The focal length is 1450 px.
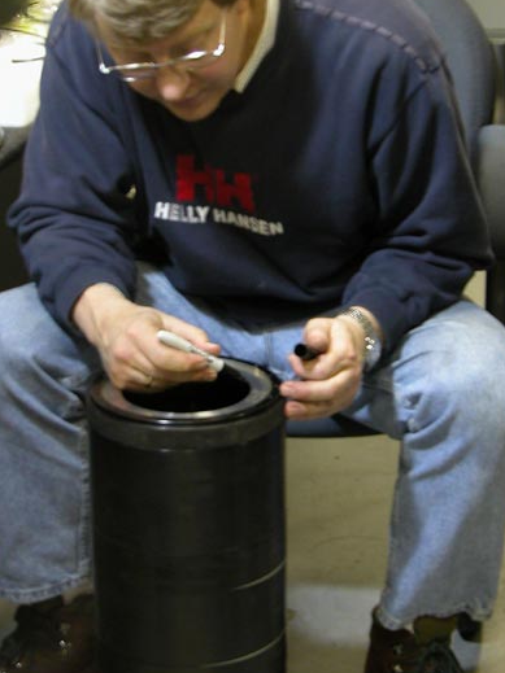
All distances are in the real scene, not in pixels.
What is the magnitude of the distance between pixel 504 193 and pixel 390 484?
718 millimetres

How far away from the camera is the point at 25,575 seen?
1.73 m

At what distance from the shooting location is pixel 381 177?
164 centimetres

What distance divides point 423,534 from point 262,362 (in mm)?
283

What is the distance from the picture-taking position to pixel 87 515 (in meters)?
1.71

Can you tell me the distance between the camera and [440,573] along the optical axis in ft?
5.35

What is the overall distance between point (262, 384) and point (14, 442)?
0.36 meters

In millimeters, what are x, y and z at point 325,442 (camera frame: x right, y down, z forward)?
(126, 184, 2507)

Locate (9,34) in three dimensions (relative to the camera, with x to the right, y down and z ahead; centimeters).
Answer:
(-36, -45, 217)

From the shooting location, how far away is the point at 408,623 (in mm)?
1686

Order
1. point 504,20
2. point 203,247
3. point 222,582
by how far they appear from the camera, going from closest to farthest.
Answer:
point 222,582 < point 203,247 < point 504,20

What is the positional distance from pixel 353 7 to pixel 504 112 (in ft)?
1.42

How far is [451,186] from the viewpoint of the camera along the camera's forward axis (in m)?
1.65

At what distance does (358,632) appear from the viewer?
200 cm

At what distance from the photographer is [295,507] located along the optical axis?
2317 mm

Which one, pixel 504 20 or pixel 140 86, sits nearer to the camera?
pixel 140 86

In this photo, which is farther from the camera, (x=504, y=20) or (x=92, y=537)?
(x=504, y=20)

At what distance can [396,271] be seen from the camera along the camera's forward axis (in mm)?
1653

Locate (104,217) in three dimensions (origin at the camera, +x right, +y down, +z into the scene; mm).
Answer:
(-176, -142, 1731)

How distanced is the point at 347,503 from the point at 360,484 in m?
0.07

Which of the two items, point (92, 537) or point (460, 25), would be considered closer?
point (92, 537)

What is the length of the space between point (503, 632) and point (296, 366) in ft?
2.18

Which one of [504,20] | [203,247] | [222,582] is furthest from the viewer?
[504,20]
